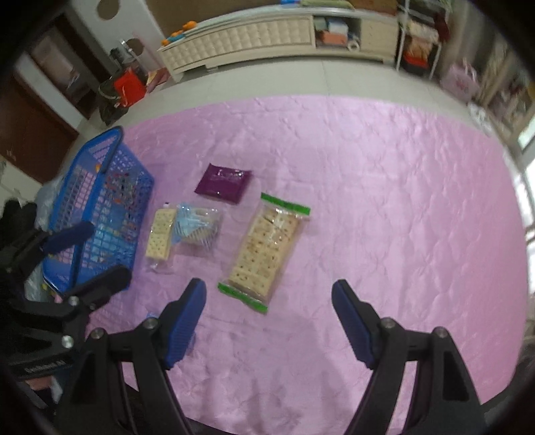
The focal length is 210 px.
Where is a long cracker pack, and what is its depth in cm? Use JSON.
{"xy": [264, 249], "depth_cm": 21.9}
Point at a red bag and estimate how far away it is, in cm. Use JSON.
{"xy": [128, 85], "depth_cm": 108.5}
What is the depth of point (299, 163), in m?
0.255
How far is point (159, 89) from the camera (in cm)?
122.4
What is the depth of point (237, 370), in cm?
18.6
